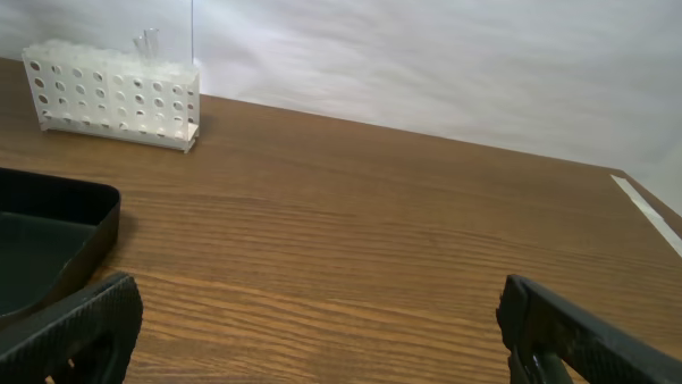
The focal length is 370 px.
Prompt: In terms of distance from the camera, is the white rack seen at (114, 94) closer or farther than the black tray seen at (33, 252)?
Response: Farther

Prompt: To drag the white rack seen at (114, 94) across to the black tray seen at (33, 252), does it go up or down in the image?
Response: Down

Prompt: Right or left? Which way must the white rack seen at (114, 94) be moved for it to appear horizontally centred in the photo?
Response: Right

Prompt: Along the image's horizontal axis, which side of the jaws does the black tray seen at (33, 252) fall on?
Response: Left

